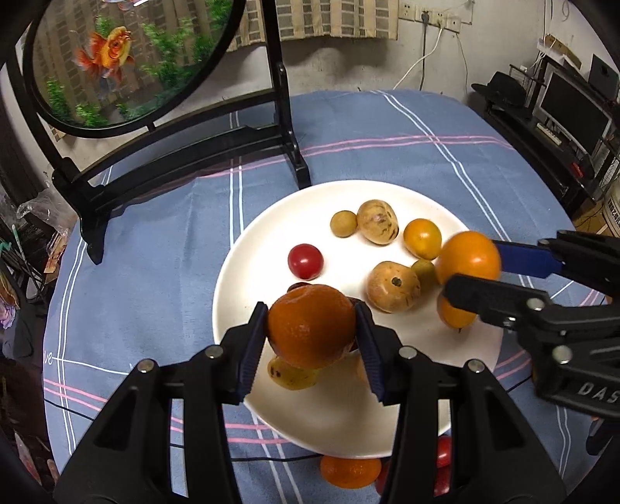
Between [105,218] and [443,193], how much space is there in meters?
0.520

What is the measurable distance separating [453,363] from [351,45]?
100.0cm

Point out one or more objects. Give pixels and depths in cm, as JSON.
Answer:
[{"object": "white plate", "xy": [240, 279], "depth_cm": 20.3}, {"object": "red cherry tomato", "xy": [305, 261], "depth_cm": 20.1}, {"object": "black stand", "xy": [186, 154], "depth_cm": 27.9}, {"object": "dark orange mandarin", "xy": [312, 323], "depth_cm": 9.7}]

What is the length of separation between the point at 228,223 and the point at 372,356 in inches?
9.14

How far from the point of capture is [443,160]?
28.9 cm

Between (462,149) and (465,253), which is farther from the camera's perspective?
(462,149)

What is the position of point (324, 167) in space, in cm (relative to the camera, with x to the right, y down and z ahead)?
(1.9, -10.5, 30.6)

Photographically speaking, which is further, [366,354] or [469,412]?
[366,354]

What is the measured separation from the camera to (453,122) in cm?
34.5

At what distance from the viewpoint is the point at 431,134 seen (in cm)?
32.1

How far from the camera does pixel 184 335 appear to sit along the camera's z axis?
0.196 m

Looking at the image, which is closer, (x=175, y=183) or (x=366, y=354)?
(x=366, y=354)

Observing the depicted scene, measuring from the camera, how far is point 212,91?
729 millimetres

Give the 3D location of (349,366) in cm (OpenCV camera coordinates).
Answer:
(3.2, 9.8, 17.3)

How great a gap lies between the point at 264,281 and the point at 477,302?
0.567ft

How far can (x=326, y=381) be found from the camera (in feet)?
0.548

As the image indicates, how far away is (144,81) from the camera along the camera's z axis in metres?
0.173

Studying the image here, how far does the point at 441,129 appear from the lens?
329 millimetres
